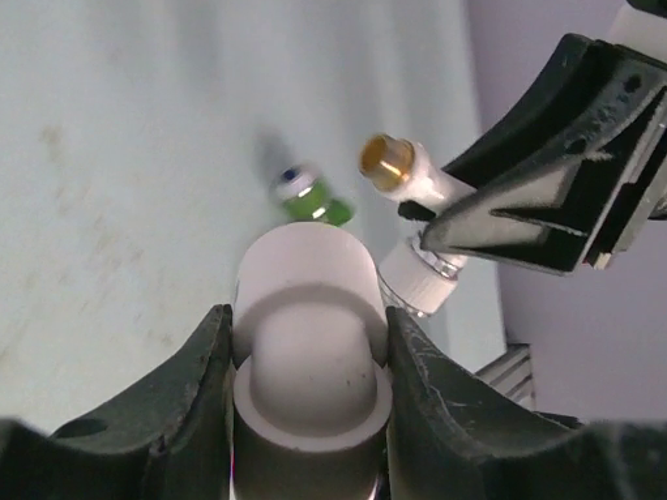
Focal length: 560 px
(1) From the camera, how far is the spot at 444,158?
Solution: Approx. 70 cm.
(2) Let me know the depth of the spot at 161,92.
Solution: Approx. 37 cm.
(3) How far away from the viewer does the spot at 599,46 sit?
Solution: Approx. 26 cm.
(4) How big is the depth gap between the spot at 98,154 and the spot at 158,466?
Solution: Approx. 27 cm.
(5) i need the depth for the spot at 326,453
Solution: Approx. 11 cm.
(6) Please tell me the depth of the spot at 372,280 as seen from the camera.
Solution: Approx. 13 cm.
